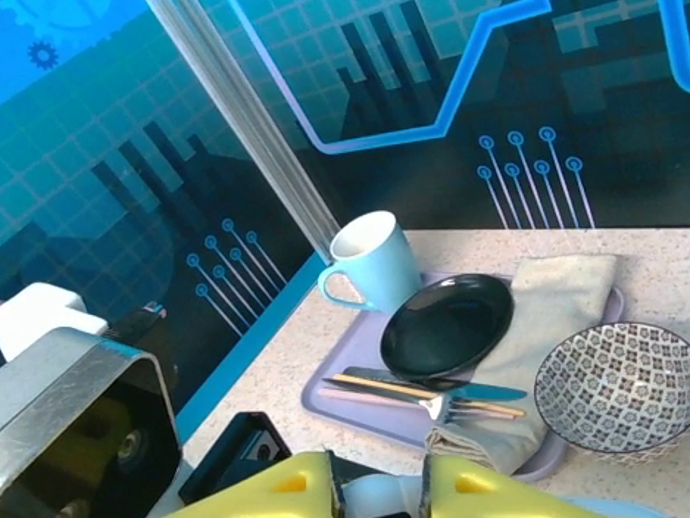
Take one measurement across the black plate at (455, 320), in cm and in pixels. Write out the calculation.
Physical span ≈ 15.0 cm
Opposite edges: (382, 359), (511, 295)
Span in the image = √((511 − 382)² + (359 − 295)²) = 144 px
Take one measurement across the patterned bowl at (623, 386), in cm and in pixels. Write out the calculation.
Physical span ≈ 10.6 cm
Opposite edges: (589, 450), (652, 325)
Span in the image = √((652 − 589)² + (450 − 325)²) = 140 px
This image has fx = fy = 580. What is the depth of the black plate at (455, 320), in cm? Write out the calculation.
Depth = focal length × physical span / span in the image = 580 × 15.0 / 144 = 60.4 cm
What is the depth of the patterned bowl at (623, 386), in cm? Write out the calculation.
Depth = focal length × physical span / span in the image = 580 × 10.6 / 140 = 43.9 cm
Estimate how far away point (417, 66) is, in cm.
63.2
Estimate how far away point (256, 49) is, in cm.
74.9
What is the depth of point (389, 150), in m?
0.75
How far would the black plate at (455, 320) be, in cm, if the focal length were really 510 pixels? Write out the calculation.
Depth = focal length × physical span / span in the image = 510 × 15.0 / 144 = 53.1 cm
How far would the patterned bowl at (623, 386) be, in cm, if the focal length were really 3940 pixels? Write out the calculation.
Depth = focal length × physical span / span in the image = 3940 × 10.6 / 140 = 298.3 cm
